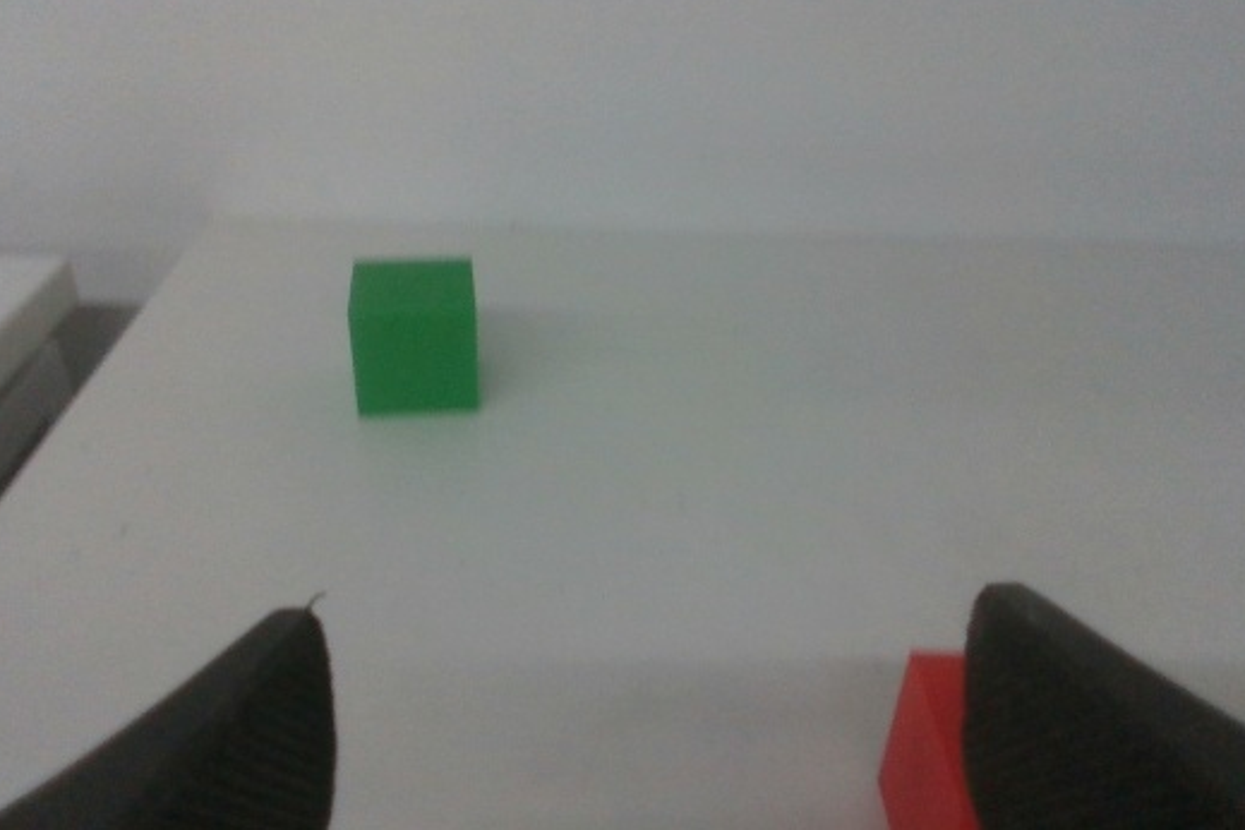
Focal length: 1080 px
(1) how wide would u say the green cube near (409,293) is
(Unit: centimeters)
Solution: The green cube near (409,293) has a width of 4.9 cm.
